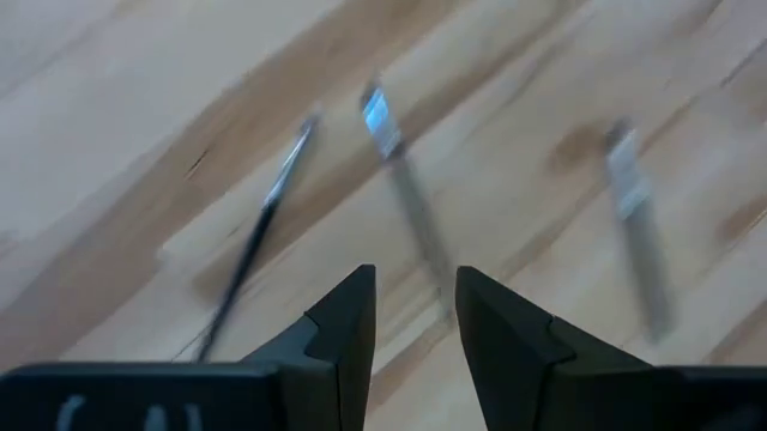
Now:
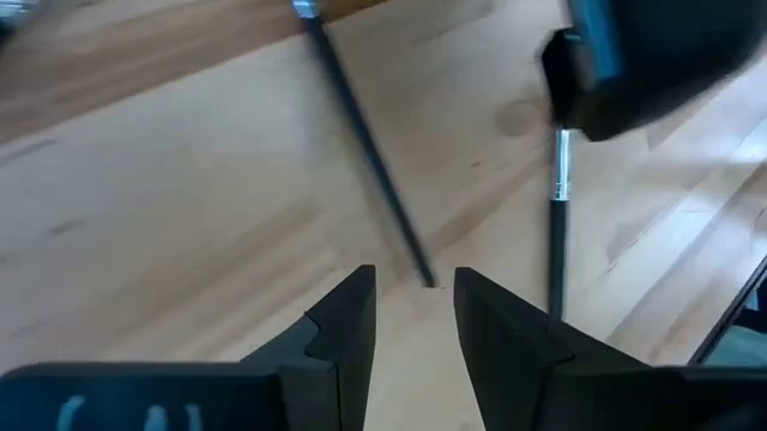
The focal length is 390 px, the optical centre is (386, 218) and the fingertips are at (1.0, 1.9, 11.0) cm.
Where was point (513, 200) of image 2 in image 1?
[580, 220]
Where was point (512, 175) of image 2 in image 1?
[573, 202]
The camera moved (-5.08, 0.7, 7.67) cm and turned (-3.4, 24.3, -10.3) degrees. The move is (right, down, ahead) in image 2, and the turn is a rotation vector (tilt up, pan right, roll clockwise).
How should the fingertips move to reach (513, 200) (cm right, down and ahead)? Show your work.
Match in image 1: (580, 220)
Lens distortion: small
With the camera's turn undone = (580, 220) rotated by (3.4, -24.3, 10.3) degrees = (400, 215)
Disparity in x = 400 - 513 = -113 px
Pixels from centre = 400 - 386 = 14 px
Depth = (focal length * move right - pixels from centre * move ahead) / disparity = (390 * (-5.08) - 14 * 7.67) / (-113) = (-1981.2 - 107.38) / (-113) = -2088.58 / (-113) = 18.5 cm
Right of the camera = (x - centre x) * depth / focal length = (513 - 386) * 18.5 / 390 = 6.0 cm
Down from the camera = (y - centre y) * depth / focal length = (200 - 218) * 18.5 / 390 = -0.9 cm
From the fingertips = (right, down, depth) - fingertips = (6.0, -0.9, 18.5) - (1.0, 1.9, 11.0) = (5.0, -2.8, 7.5) cm
Would closing now pinch that exact spot? no
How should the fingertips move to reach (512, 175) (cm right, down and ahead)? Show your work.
Match in image 1: (573, 202)
Lens distortion: small
With the camera's turn undone = (573, 202) rotated by (3.4, -24.3, 10.3) degrees = (398, 198)
Disparity in x = 398 - 512 = -114 px
Pixels from centre = 398 - 386 = 12 px
Depth = (focal length * move right - pixels from centre * move ahead) / disparity = (390 * (-5.08) - 12 * 7.67) / (-114) = (-1981.2 - 92.04) / (-114) = -2073.24 / (-114) = 18.2 cm
Right of the camera = (x - centre x) * depth / focal length = (512 - 386) * 18.2 / 390 = 5.9 cm
Down from the camera = (y - centre y) * depth / focal length = (175 - 218) * 18.2 / 390 = -2.0 cm
From the fingertips = (right, down, depth) - fingertips = (5.9, -2.0, 18.2) - (1.0, 1.9, 11.0) = (4.9, -3.9, 7.2) cm
Would closing now pinch that exact spot? no
